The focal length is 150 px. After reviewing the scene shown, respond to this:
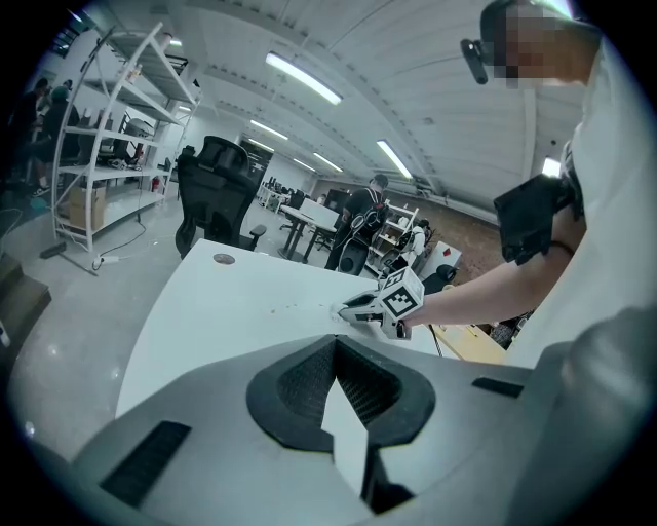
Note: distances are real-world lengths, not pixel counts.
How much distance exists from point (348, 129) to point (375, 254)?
3.186 metres

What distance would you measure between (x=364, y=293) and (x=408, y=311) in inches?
5.27

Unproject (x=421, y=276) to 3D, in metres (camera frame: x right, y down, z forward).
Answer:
(1.823, 0.342, 2.918)

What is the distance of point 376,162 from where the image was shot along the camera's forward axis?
3850mm

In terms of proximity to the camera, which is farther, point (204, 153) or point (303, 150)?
point (303, 150)

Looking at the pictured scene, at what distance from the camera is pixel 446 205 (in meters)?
3.249

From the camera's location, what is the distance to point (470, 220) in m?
2.798

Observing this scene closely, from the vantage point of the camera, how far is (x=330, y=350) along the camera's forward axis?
0.312 feet

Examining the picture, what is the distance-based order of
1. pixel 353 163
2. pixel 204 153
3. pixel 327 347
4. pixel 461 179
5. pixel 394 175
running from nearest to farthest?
pixel 327 347, pixel 204 153, pixel 461 179, pixel 394 175, pixel 353 163

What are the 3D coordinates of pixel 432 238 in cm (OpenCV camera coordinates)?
(243.5, -51.9, 337.2)

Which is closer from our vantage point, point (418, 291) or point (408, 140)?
point (418, 291)

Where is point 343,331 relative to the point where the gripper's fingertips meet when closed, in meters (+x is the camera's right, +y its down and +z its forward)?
(0.017, 0.110, 0.227)

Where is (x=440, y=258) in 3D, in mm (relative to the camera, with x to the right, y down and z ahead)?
(2157, -36, 2722)

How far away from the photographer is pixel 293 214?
212.3cm

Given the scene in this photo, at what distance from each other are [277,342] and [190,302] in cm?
16.5

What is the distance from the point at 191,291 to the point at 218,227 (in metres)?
0.732

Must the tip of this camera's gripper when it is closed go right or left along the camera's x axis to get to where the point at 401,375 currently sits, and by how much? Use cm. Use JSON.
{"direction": "right", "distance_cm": 2.3}

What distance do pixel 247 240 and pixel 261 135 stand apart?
228.08 inches

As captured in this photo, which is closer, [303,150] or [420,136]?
[420,136]

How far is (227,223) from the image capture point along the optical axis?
0.772 meters

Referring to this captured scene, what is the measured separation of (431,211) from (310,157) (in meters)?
4.250

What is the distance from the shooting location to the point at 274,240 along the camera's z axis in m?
2.956

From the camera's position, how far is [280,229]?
12.506 feet

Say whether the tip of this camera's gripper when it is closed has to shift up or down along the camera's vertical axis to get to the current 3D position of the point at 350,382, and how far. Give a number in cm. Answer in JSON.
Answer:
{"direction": "down", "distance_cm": 2.7}

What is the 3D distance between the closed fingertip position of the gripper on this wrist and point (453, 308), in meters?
0.277

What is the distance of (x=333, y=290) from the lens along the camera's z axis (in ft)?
1.633

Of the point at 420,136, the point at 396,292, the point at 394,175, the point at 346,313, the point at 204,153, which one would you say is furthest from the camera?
the point at 394,175
